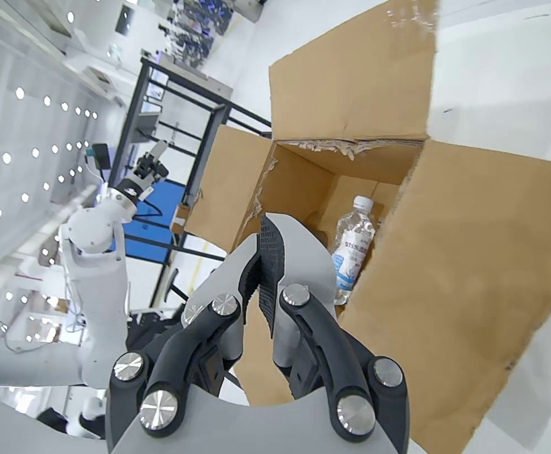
[INFO] pixel (x=504, y=49) or pixel (x=94, y=429) farther away: Pixel (x=94, y=429)
[INFO] estimated depth of pixel (x=92, y=286): 50 cm
[INFO] distance camera to pixel (x=274, y=288): 11 cm
